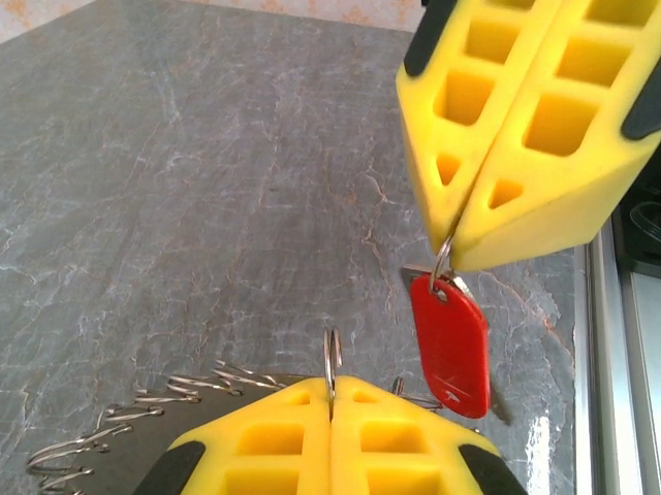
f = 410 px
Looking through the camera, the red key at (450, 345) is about 9.7 centimetres away.
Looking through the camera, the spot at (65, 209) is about 32.1 centimetres away.
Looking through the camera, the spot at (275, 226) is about 30.6 centimetres away.
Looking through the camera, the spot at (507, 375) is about 22.6 centimetres away.
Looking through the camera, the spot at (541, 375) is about 22.6 centimetres away.
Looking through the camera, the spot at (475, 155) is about 7.8 centimetres away.
